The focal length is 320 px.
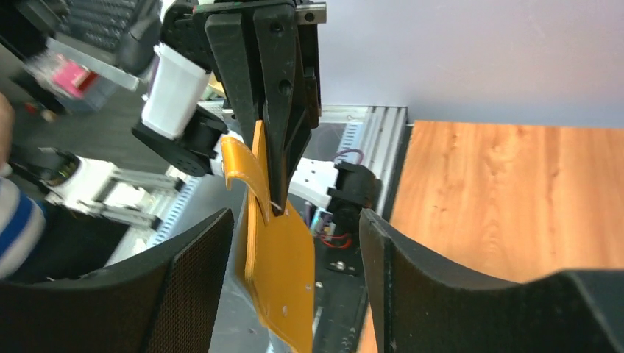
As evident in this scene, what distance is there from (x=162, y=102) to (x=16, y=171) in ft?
2.31

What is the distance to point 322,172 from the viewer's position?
0.50m

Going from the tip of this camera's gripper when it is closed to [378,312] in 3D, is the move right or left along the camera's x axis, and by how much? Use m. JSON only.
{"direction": "right", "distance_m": 0.030}

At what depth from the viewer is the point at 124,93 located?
304.7cm

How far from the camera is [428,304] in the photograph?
0.210ft

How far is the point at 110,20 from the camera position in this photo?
0.55 meters

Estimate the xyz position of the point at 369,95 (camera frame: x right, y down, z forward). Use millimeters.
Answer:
(140, -186, 741)

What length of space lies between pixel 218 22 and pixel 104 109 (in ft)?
11.32

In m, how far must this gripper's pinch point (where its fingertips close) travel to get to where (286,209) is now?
0.07

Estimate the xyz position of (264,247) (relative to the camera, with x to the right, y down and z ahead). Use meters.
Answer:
(-0.022, 0.036, 0.157)

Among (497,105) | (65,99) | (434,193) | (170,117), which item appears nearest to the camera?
(170,117)

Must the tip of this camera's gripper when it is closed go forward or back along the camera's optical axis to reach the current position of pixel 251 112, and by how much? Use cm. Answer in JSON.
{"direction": "forward", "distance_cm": 4.3}

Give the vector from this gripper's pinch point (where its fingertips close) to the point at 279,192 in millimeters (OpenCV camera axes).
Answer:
(-13, -8, 49)

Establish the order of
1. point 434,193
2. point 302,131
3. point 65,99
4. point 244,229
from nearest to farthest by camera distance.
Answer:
point 244,229 < point 302,131 < point 434,193 < point 65,99

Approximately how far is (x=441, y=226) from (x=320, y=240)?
21.9 cm

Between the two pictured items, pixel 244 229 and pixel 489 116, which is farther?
pixel 489 116

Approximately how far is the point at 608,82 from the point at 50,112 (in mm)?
4213

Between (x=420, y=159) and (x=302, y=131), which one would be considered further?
(x=420, y=159)

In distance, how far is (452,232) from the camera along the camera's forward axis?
541mm

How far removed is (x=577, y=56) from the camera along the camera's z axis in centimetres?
51.6

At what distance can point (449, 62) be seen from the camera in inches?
23.79

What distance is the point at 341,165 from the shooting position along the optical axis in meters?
0.50

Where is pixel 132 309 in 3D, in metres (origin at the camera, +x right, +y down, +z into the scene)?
(-0.036, 0.028, 0.065)

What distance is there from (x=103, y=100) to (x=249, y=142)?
360.0 cm

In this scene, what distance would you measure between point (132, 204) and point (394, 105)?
0.71 m

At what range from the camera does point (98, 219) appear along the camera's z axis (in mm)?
863
